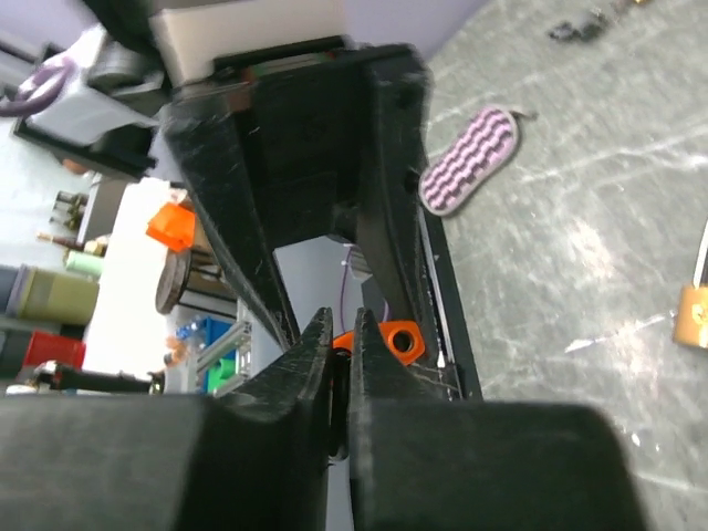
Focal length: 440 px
### Tell me the distance from the viewpoint to the spot at (554, 268). Don't use digits.
four hundred thirty-seven millimetres

### Tell me the distance from the viewpoint to the spot at (365, 270). Don't use digits.
six hundred seventy-nine millimetres

### Tell me the distance from the viewpoint to the spot at (138, 94). Don't use digits.
two hundred forty-five millimetres

### Tell me the distance from the viewpoint to the spot at (316, 107). Don't use digits.
one hundred fifty-six millimetres

### Tell me the distance from the viewpoint to the spot at (657, 406). Don't use digits.
three hundred thirty-eight millimetres

